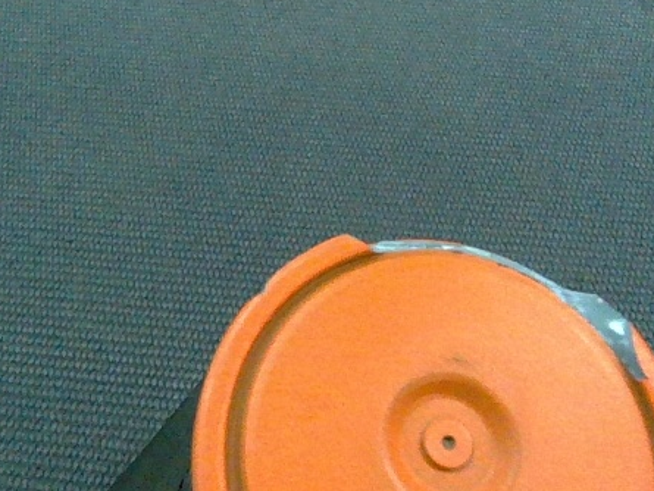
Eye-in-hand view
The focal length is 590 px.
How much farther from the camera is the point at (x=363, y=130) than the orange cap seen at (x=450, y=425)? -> 11.6 cm.
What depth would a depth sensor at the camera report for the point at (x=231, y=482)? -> 6.1 cm.
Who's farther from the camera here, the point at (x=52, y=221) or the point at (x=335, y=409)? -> The point at (x=52, y=221).
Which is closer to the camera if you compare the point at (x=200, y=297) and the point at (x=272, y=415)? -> The point at (x=272, y=415).
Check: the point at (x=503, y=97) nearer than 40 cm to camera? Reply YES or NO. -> YES.
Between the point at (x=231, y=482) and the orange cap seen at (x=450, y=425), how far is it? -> 2.4 cm.
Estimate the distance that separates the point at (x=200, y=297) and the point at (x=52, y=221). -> 4.8 cm.
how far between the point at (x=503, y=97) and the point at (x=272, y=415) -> 15.6 cm.
